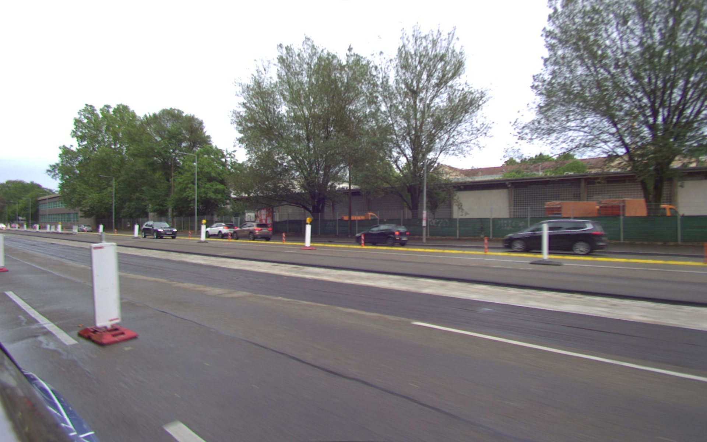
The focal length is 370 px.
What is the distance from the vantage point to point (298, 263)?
46.0 ft

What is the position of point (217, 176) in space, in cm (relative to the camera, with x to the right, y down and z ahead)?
(-1822, -575, 5106)

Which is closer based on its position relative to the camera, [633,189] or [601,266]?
[601,266]

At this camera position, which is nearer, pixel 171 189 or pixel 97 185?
pixel 171 189

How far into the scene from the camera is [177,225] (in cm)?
6248

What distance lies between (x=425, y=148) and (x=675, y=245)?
49.1 feet

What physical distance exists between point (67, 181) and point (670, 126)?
98703 mm

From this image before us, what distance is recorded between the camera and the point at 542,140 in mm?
21880

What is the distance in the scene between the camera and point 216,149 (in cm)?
5643

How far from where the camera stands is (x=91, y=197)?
74247mm

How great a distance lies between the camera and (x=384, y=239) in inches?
961

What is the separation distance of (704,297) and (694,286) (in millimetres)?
1272

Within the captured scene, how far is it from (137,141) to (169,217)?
43.2 ft

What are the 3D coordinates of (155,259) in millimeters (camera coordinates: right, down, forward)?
(-9560, 1903, 18272)

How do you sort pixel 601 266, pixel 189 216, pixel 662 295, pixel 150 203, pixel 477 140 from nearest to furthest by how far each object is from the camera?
pixel 662 295, pixel 601 266, pixel 477 140, pixel 189 216, pixel 150 203

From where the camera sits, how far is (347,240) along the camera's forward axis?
33550 millimetres

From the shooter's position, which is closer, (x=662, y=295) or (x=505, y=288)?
(x=662, y=295)

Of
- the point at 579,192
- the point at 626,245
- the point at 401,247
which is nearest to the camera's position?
the point at 626,245

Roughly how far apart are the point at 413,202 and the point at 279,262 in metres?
18.8

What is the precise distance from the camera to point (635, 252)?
18.0 m

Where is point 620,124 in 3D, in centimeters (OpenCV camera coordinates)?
(1598, -544, 2154)

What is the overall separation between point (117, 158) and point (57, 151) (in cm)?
1351

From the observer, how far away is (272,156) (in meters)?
32.4
